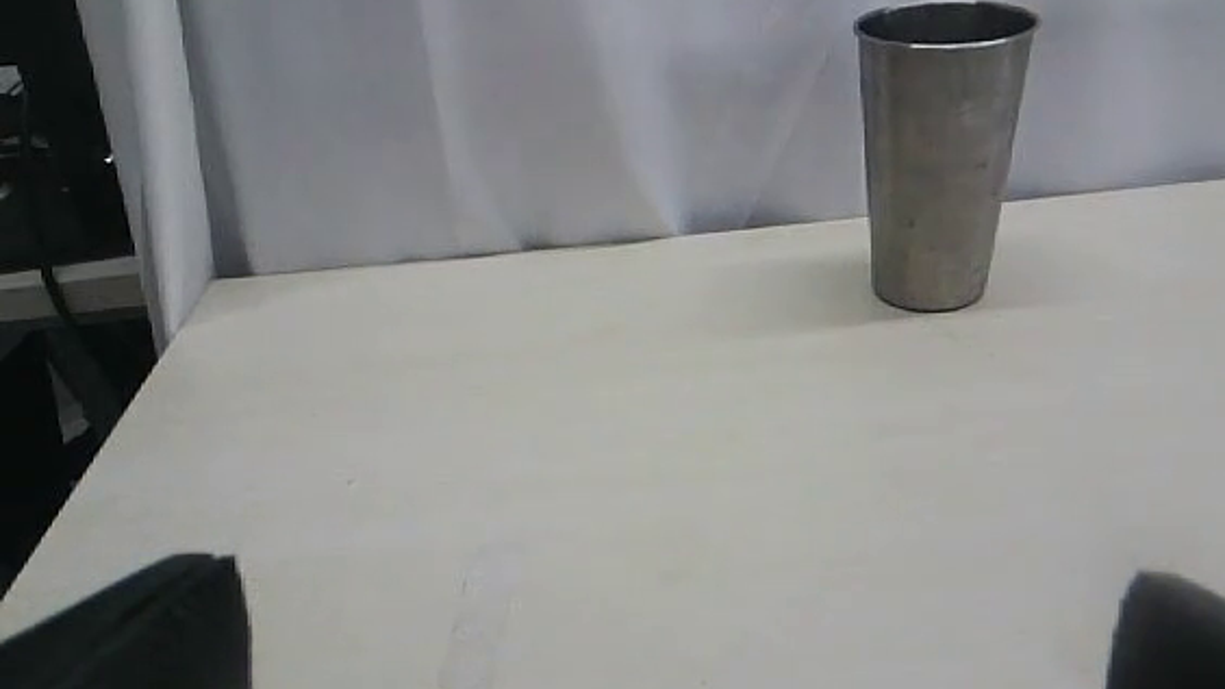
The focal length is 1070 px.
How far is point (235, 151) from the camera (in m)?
0.624
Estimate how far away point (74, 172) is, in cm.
74.3
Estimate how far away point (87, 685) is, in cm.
7.9
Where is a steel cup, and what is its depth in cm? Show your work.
Pixel: (943, 151)
Edges: (945, 3), (945, 311)
Apparent size = 311 − 3 = 308 px
Actual size ≈ 15.9 cm
Distance = focal length × actual size ÷ apparent size = 1070 × 15.9 ÷ 308 = 55.2 cm
